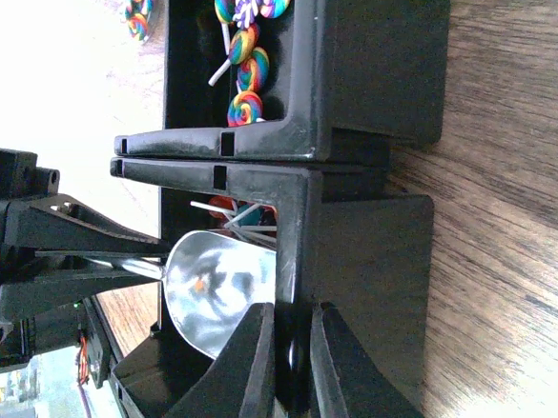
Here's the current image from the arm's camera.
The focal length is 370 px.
- Would the scoop located at [221, 293] remain out ahead of the end effector after it moves 20 centimetres forward?
A. Yes
B. No
- B.
- Horizontally speaking, is the scoop located at [221, 293] right of the tool tip?
A. Yes
B. No
- B.
